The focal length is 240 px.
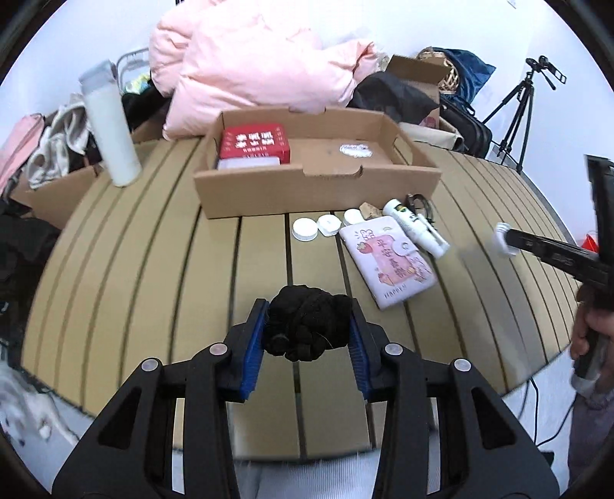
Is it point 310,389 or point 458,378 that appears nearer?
point 458,378

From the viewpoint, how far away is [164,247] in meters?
0.25

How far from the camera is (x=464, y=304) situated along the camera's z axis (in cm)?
22.8

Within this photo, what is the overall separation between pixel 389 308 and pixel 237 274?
0.525 ft

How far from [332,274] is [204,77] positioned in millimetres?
411

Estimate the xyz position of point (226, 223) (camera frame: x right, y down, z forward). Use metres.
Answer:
(-0.096, -0.026, 0.279)

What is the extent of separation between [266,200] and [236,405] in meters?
0.22

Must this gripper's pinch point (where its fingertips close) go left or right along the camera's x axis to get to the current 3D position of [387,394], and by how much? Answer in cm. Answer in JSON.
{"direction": "right", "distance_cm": 2.7}

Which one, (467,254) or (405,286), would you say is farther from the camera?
(467,254)

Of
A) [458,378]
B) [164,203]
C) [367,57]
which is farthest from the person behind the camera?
[367,57]

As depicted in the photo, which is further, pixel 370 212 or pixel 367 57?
pixel 367 57

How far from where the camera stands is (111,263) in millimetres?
228

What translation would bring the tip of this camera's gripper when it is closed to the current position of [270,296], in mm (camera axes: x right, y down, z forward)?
(-33, 15, 93)

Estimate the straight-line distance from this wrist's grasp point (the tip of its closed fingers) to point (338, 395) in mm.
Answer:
103

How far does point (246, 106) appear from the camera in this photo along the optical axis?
38.0 centimetres

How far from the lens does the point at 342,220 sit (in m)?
0.29

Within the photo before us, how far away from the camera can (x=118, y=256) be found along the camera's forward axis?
0.24m

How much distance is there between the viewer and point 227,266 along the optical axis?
9.52 inches

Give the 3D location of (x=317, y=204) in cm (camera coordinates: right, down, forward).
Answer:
(1.6, -5.0, 28.9)

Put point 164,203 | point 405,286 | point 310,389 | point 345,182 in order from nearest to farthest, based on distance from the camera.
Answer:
point 310,389
point 405,286
point 345,182
point 164,203

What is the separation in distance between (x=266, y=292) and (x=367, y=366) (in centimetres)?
16.6

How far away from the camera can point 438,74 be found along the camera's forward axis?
18.67 inches

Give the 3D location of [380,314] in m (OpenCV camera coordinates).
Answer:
(0.075, 0.069, 0.219)

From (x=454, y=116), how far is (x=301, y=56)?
0.53m

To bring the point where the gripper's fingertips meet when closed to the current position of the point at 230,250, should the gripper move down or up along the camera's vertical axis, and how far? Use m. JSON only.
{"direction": "up", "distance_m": 0.029}

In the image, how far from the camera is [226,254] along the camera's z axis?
0.25 meters

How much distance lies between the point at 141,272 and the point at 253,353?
223 millimetres
